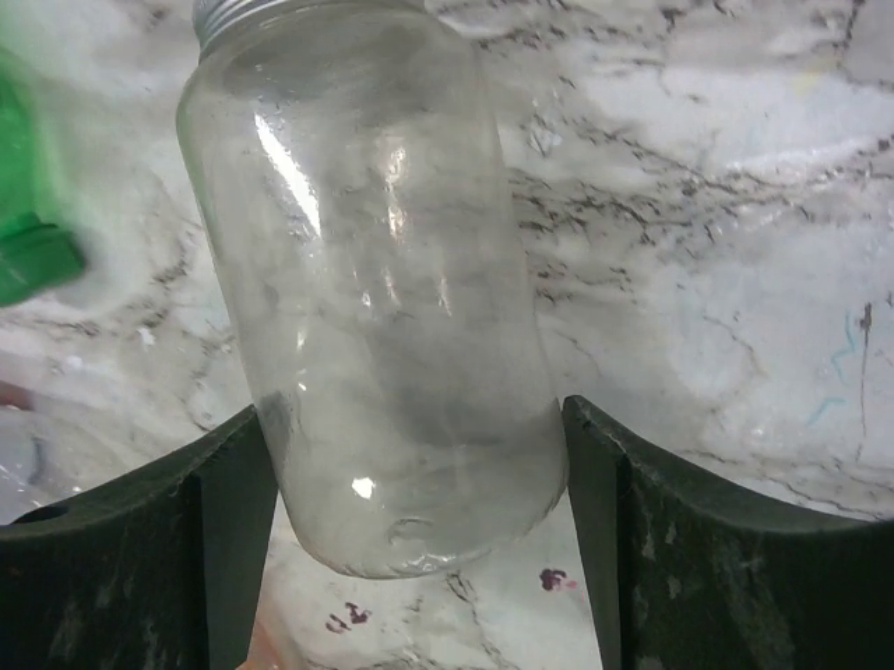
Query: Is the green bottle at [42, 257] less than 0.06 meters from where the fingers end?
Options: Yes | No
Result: No
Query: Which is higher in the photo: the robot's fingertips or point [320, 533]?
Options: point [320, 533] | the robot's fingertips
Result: the robot's fingertips
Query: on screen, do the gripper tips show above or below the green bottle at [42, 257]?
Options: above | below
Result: below
